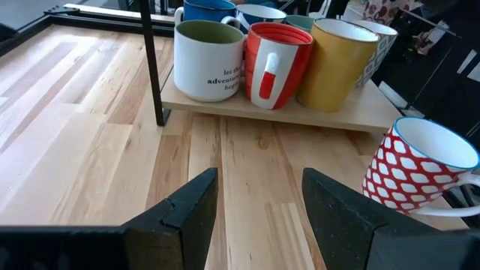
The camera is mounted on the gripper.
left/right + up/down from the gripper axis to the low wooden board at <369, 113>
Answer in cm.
right by 20.4 centimeters, down by 4.6 centimeters
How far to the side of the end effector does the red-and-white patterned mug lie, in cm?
right by 17.3 centimeters
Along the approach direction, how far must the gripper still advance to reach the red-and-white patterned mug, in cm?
12.1 centimeters
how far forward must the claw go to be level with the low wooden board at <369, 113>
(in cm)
30.1 centimeters
